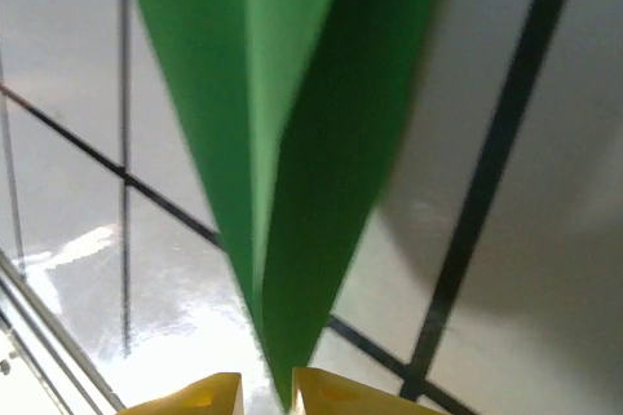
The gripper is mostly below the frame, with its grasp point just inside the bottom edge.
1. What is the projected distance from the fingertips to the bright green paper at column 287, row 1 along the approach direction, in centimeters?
2.1
